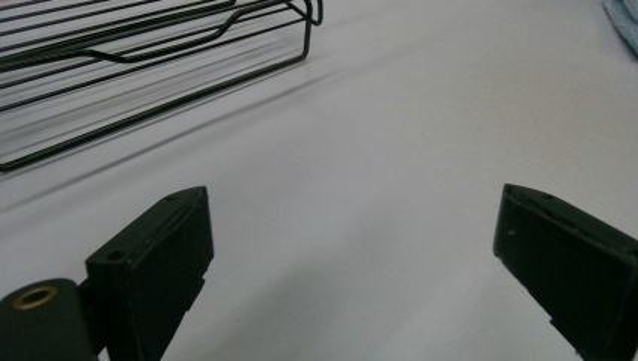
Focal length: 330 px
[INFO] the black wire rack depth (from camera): 22.0 cm.
